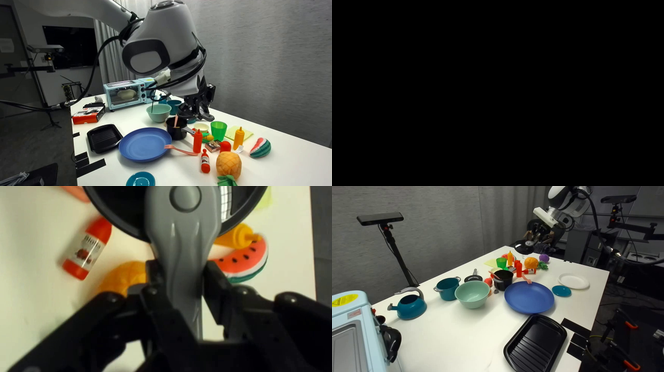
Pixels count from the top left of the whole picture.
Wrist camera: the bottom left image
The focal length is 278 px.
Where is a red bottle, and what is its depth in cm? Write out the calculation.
Pixel: (88, 246)
Opposite edges: (80, 241), (99, 254)
Apparent size = sqrt((99 - 80)^2 + (254 - 241)^2) = 23 px
Physical size: about 2.8 cm
Distance = focal length * physical size / apparent size = 278 * 2.8 / 23 = 33.8 cm
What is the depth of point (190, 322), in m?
0.161
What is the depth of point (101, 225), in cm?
34.3
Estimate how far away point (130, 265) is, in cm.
36.6
